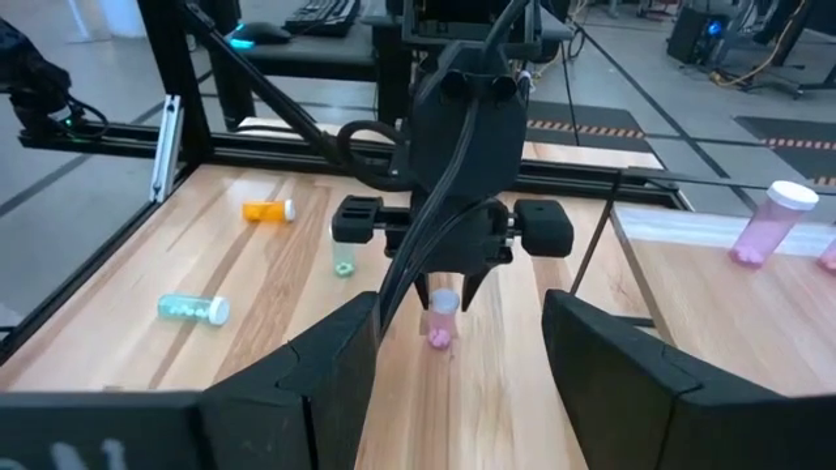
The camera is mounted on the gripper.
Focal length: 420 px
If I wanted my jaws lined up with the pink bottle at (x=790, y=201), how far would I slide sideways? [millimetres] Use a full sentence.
The arm's lateral step to align the jaws with the pink bottle at (x=790, y=201) is 231 mm right.
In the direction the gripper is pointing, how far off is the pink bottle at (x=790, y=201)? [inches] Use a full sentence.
The axial distance from the jaws to the pink bottle at (x=790, y=201) is 6.7 in.
